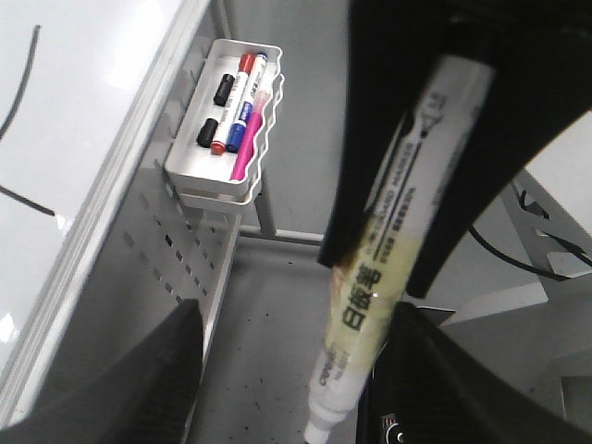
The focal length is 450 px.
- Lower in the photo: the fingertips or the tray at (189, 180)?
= the fingertips
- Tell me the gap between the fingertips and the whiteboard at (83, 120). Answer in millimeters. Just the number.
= 231
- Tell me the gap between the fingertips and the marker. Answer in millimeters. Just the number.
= 27
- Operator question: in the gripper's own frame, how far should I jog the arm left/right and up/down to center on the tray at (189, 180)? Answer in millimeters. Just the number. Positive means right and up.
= (-104, -69)
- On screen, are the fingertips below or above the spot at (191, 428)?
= above
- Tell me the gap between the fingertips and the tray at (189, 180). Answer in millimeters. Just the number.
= 368
